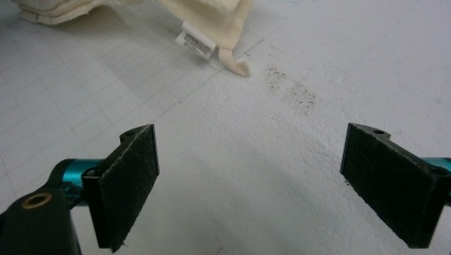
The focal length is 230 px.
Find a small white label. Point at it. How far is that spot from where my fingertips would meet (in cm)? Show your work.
Where the fingertips would meet: at (243, 140), depth ≈ 11.2 cm
Small white label: at (191, 39), depth ≈ 18.1 cm
Forward = object depth - fingertip depth = 18.1 - 11.2 = 6.9 cm
Right of the fingertips ≈ -3.5 cm
Down from the fingertips ≈ -7.5 cm
Distance = √(forward² + right² + down²) = √(6.9² + (-3.5)² + (-7.5)²) = 10.8 cm
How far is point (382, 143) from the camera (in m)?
0.08
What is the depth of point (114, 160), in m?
0.07
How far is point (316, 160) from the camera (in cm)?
13.9
